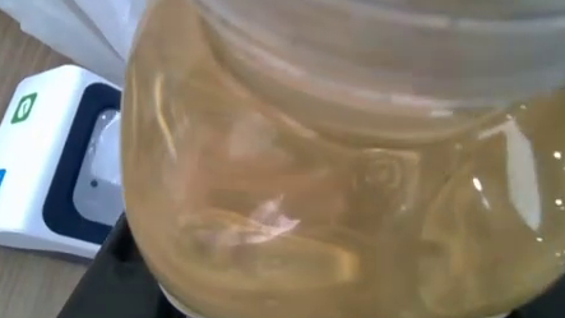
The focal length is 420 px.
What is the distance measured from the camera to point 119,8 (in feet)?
0.73

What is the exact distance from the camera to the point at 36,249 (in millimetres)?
238

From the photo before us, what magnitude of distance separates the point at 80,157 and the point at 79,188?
0.02 metres

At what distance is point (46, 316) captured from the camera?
0.24m

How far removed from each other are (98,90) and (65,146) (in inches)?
1.50

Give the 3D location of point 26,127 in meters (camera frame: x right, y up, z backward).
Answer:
(-0.134, 0.017, -0.210)

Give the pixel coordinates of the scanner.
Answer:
[46, 175]

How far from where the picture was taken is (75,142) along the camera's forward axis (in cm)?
21.2

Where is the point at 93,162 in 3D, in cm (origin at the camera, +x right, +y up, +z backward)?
(-10.1, -0.2, -21.7)

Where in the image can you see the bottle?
[357,193]

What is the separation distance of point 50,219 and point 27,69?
107mm

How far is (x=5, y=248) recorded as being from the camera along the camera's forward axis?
0.23 metres

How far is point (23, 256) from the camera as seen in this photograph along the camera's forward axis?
0.23 metres

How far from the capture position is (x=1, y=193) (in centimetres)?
19.7

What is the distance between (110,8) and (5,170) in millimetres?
101

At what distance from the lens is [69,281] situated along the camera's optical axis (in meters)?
0.25
